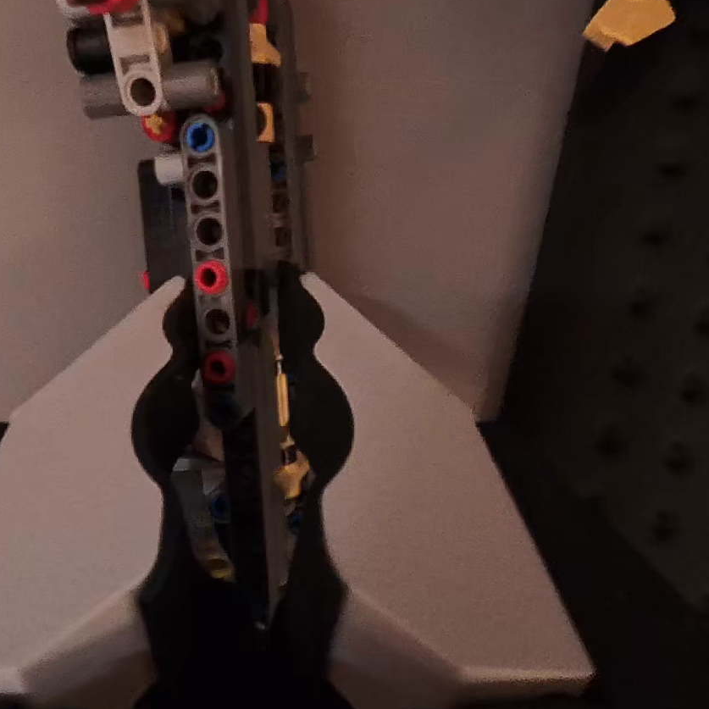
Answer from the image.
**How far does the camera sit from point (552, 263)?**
224 millimetres

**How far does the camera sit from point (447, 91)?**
223 millimetres

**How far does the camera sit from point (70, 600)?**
67 millimetres

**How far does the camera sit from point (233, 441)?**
128 millimetres

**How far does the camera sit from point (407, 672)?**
67 millimetres

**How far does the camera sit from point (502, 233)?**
229 millimetres

